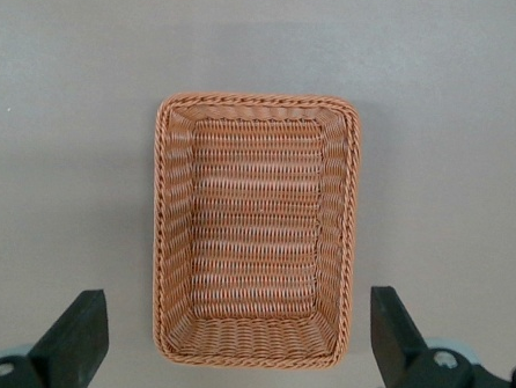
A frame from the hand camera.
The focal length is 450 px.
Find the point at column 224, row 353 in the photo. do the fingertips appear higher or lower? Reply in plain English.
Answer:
In the photo, the fingertips appear higher than the point at column 224, row 353.
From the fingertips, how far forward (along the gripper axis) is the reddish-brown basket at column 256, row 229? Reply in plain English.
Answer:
In the gripper's forward direction, the gap from the tips to the reddish-brown basket at column 256, row 229 measures 0.424 meters.
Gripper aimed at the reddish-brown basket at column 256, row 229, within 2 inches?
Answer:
no
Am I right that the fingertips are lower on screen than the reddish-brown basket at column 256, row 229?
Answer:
Yes.
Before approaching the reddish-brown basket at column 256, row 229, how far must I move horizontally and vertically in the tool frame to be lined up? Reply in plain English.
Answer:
To line the gripper up with the reddish-brown basket at column 256, row 229 in its own frame, it should move 0.002 meters left and 0.120 meters down.
